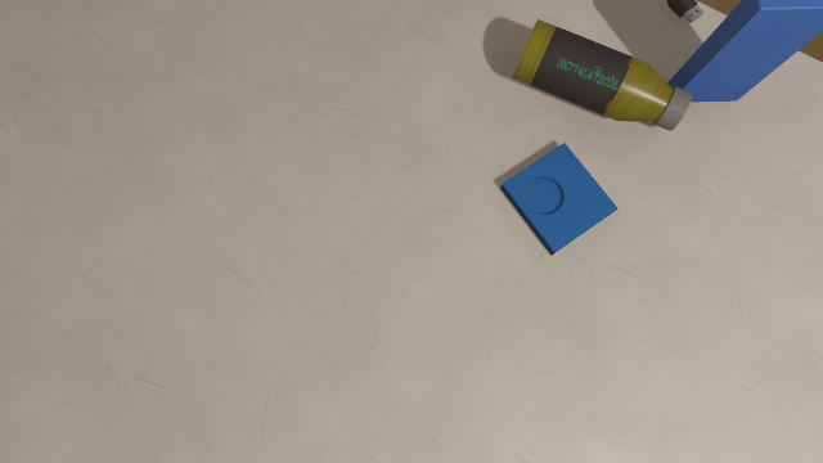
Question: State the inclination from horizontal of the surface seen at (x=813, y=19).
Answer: 90 degrees

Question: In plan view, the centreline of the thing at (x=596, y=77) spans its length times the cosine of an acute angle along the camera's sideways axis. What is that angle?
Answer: 25 degrees

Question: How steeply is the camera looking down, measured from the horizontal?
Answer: 75 degrees

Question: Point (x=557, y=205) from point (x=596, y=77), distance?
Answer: 0.10 m

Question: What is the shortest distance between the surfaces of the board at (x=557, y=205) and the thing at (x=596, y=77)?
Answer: 0.03 m

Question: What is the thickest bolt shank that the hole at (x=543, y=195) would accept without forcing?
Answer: 0.03 m

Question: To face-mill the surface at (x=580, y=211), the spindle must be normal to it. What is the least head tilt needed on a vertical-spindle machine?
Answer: 0 degrees

